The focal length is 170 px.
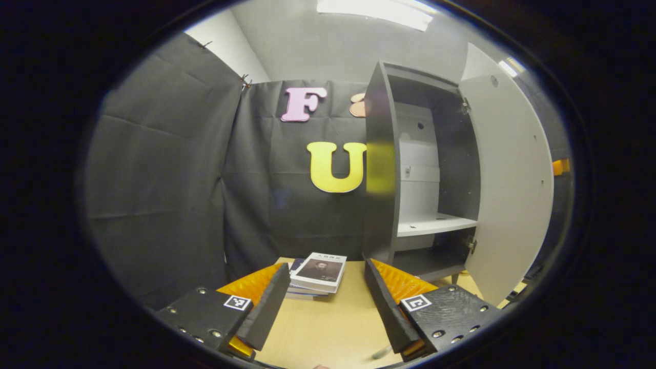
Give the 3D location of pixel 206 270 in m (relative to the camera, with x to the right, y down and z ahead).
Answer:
(-0.641, 0.510, 0.578)

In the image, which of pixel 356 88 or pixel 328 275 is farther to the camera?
pixel 356 88

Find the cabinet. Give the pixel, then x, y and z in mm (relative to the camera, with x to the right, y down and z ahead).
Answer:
(382, 169), at (185, -65, 522)

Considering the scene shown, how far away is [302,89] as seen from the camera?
1.01 metres

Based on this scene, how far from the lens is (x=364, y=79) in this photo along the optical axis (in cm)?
219.1

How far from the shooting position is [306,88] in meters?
1.01

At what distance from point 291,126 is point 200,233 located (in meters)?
0.90

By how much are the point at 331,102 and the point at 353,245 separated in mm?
1067

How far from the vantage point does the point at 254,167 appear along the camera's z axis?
89.4cm

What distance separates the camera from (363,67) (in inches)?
74.26

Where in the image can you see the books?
(318, 274)

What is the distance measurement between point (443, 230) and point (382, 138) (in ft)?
1.31

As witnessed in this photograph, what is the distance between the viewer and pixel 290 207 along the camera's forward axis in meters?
0.91

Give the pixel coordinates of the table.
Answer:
(328,333)

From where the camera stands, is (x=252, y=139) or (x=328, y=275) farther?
(x=252, y=139)

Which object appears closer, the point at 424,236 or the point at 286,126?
the point at 424,236

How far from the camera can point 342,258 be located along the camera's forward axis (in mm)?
684

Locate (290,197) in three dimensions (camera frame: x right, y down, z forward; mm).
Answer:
(-208, 72, 915)

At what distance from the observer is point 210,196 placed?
2.404ft

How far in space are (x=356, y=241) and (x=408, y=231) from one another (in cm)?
53.9
